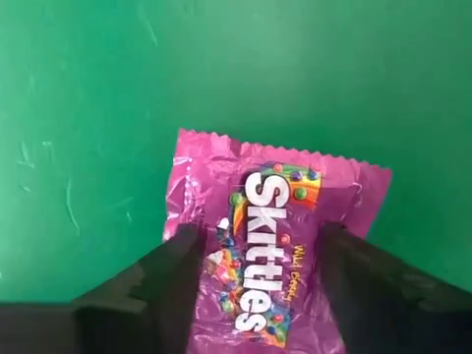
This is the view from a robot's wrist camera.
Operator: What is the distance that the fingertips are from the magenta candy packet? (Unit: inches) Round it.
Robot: 1
